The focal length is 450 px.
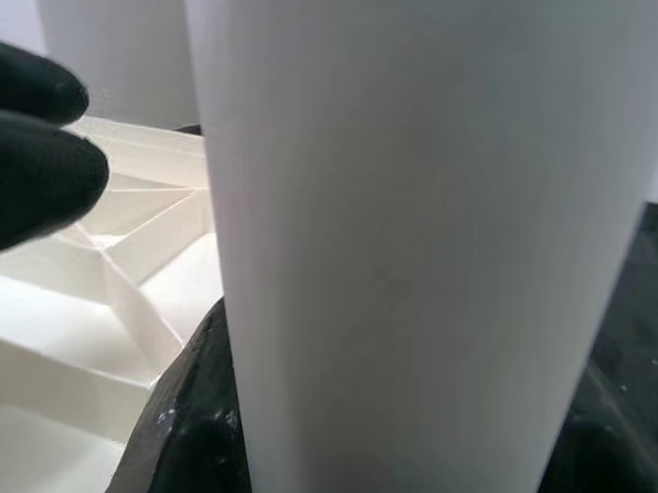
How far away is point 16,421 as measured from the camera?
0.174 meters

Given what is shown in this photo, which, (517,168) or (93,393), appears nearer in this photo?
(517,168)

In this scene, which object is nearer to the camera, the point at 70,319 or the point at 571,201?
the point at 571,201

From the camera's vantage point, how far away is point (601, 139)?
0.155 feet

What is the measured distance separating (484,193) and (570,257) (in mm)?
15

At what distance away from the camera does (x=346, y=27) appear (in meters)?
0.041

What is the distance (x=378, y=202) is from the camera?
0.157 ft

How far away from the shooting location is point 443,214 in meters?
0.049

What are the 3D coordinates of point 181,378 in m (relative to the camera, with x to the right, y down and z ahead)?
(-0.021, 0.019, 0.062)

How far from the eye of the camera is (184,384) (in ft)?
0.201

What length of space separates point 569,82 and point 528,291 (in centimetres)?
2.4

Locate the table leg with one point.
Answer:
[411,258]

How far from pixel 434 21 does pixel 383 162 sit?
0.045ft

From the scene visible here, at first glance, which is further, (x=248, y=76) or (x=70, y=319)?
(x=70, y=319)

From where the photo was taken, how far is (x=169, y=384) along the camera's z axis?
0.206 feet

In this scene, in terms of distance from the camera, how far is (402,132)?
0.045 m

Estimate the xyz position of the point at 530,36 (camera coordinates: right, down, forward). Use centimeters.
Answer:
(1.9, -2.0, 4.1)
